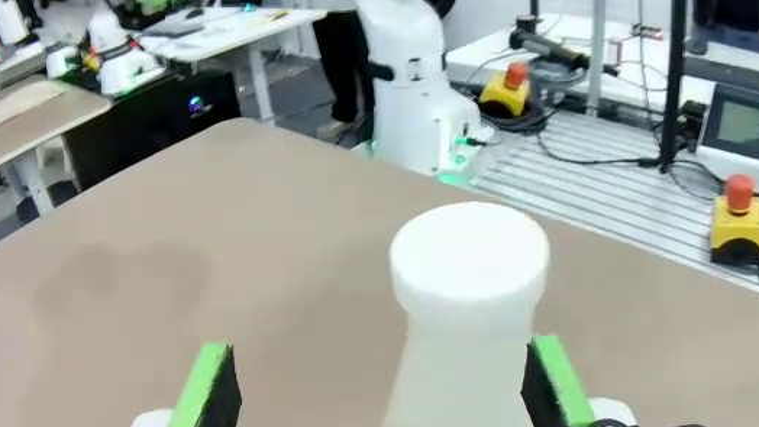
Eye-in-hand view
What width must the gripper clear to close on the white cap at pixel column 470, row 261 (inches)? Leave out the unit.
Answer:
2.0
